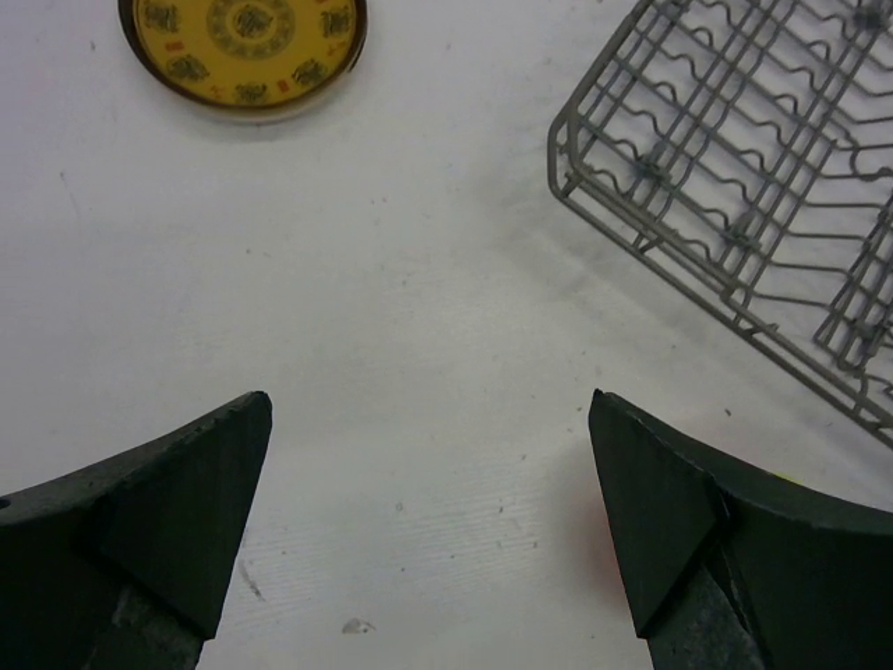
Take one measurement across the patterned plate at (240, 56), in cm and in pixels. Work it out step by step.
True size ≈ 13.0 cm
Edges: (140, 58), (356, 58)
Size in the image = 356 − 140 = 216 px
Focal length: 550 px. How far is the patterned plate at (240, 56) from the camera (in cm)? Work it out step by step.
Distance from the camera = focal length × true size / size in the image = 550 × 13.0 / 216 = 33.1 cm
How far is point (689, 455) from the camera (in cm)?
9.8
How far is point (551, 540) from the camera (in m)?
0.352
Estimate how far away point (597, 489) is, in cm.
36.0
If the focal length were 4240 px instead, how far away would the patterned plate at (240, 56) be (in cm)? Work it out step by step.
Distance from the camera = focal length × true size / size in the image = 4240 × 13.0 / 216 = 255.2 cm
